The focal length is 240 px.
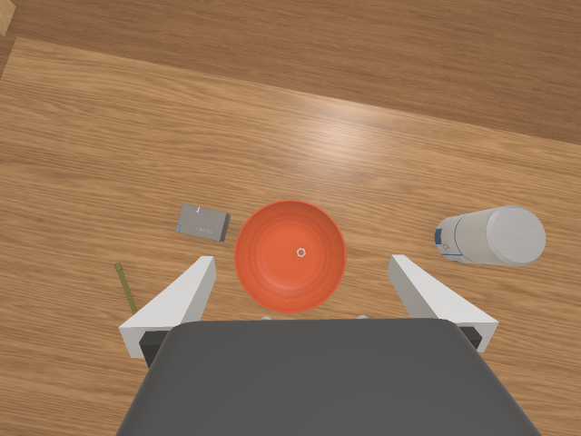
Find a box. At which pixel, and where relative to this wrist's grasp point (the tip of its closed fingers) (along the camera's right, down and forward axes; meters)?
(202, 222), offset (-0.137, -0.020, 0.218)

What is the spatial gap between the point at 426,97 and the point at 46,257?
60.79 inches

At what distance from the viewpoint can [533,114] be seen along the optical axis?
1.262m

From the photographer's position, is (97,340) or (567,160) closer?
(97,340)

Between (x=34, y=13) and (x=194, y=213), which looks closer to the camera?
(x=194, y=213)

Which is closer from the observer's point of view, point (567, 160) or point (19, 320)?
point (19, 320)

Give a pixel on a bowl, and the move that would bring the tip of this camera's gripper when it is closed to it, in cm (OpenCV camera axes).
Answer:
(280,261), offset (-2.4, 4.0, 24.1)

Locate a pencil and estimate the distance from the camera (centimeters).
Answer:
(126, 288), 36.9 centimeters

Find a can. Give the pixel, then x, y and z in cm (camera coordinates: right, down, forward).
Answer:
(492, 237), at (24.1, 2.3, 29.2)

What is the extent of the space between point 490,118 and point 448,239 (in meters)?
1.305

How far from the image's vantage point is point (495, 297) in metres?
0.391

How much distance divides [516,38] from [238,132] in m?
1.793

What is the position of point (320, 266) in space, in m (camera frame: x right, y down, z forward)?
(0.046, 0.076, 0.383)

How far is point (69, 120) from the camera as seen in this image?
16.08 inches

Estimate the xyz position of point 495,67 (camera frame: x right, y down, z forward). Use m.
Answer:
(1.081, -0.794, 1.292)

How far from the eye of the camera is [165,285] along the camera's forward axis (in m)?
0.378

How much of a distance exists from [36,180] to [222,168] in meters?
0.297

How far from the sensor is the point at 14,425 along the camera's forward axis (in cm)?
34.6

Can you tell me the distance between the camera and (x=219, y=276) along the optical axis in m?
0.382

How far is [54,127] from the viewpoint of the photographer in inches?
15.98

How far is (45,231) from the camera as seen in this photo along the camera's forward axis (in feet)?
1.257
